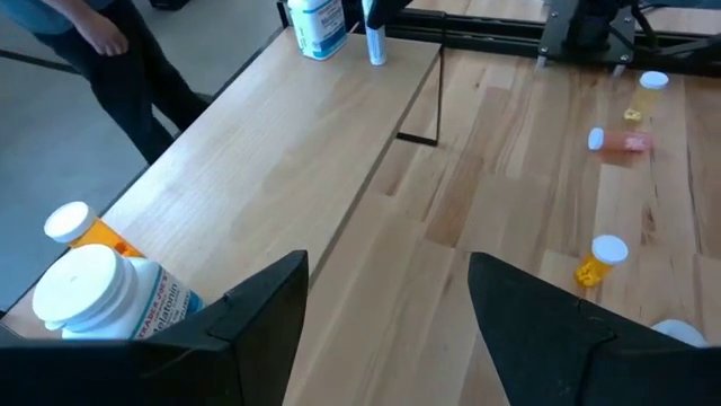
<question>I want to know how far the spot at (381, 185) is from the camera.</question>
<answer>47 cm</answer>
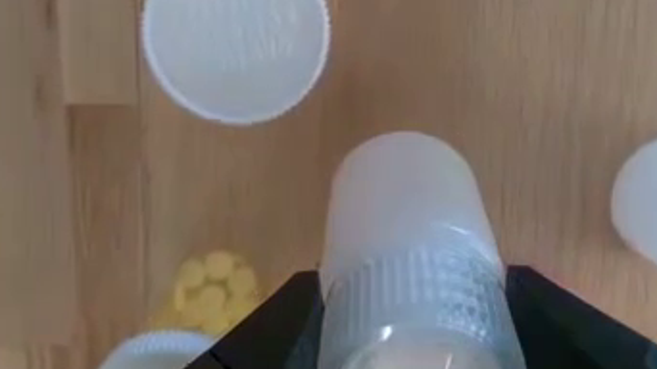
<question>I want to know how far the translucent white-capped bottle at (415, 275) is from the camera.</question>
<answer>9 cm</answer>
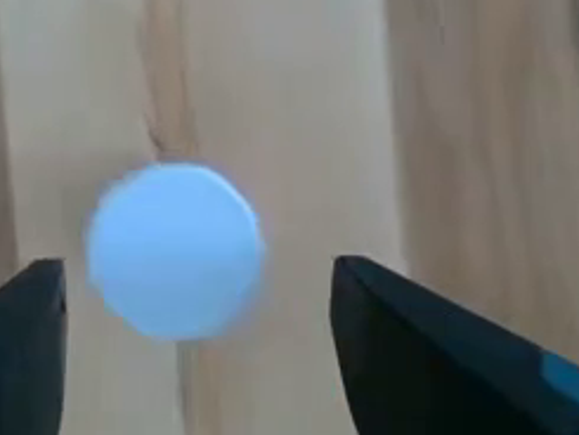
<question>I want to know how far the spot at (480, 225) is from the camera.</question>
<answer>18 cm</answer>
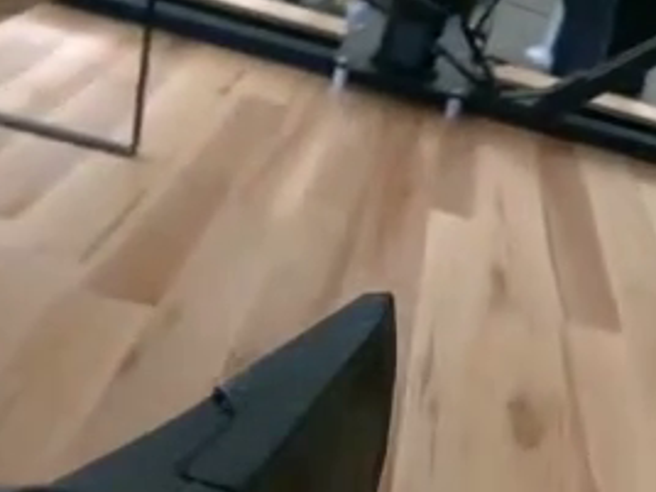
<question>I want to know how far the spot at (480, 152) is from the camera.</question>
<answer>67 cm</answer>
